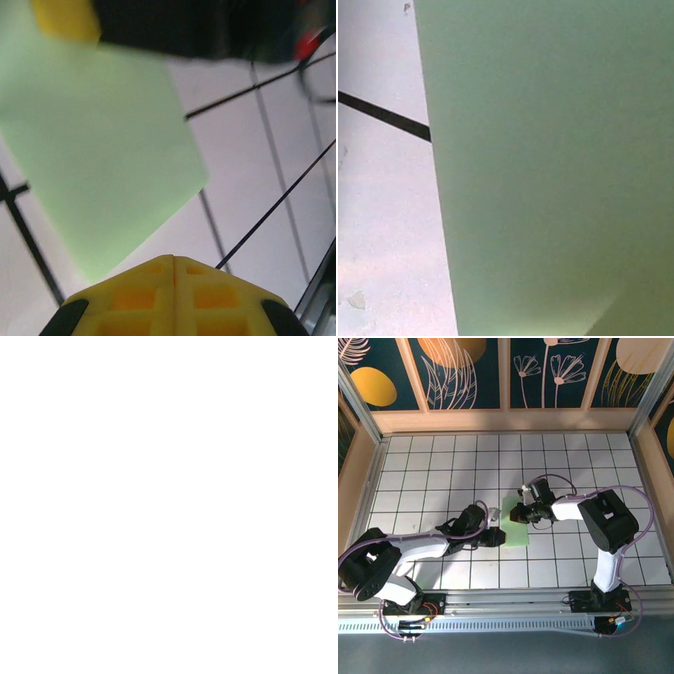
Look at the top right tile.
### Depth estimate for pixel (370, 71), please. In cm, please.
Roughly 15.5 centimetres.

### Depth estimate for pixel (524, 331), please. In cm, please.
Roughly 10.3 centimetres.

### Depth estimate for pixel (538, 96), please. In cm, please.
Roughly 9.6 centimetres.

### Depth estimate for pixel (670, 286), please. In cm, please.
Roughly 7.4 centimetres.

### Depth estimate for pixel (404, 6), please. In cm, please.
Roughly 13.7 centimetres.

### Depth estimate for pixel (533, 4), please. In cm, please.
Roughly 9.5 centimetres.

